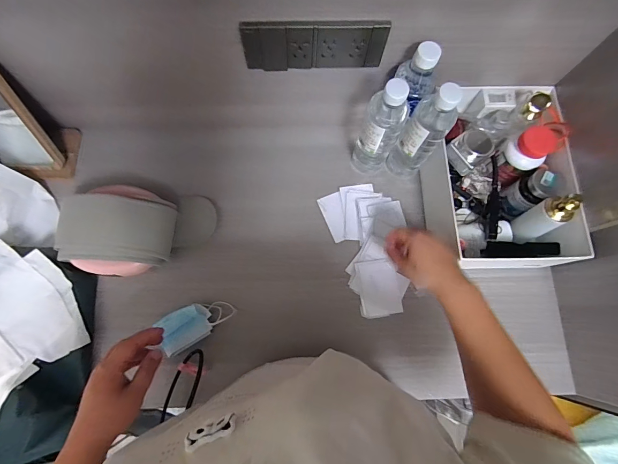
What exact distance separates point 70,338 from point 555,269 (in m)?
0.822

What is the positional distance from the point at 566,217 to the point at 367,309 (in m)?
0.336

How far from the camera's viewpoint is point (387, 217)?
1.998 ft

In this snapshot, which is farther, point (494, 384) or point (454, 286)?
point (454, 286)

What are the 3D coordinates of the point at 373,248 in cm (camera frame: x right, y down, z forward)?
(11.5, 2.9, 59.8)

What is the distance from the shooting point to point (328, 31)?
445mm

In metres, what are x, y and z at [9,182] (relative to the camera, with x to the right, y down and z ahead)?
(-0.500, -0.082, 0.561)

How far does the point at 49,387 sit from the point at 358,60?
26.52 inches

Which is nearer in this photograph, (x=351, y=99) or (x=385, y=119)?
(x=385, y=119)

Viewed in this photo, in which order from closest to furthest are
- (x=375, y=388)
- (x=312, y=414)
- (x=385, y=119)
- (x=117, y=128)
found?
(x=312, y=414) → (x=375, y=388) → (x=385, y=119) → (x=117, y=128)

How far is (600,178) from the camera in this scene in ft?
1.612

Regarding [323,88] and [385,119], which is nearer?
[385,119]

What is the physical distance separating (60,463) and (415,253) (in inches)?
19.04

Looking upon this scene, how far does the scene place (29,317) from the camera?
0.540 metres

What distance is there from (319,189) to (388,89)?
0.228 metres

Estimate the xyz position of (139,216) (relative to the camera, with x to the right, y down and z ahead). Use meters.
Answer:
(-0.280, -0.026, 0.553)

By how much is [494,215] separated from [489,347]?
10.33 inches

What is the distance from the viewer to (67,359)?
531mm

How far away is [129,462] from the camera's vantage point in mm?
274

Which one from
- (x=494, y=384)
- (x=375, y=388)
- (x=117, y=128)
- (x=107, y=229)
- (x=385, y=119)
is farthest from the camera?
(x=117, y=128)

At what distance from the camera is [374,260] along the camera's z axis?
1.950ft

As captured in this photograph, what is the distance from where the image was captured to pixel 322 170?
0.624 m

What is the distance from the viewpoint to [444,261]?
1.505 feet
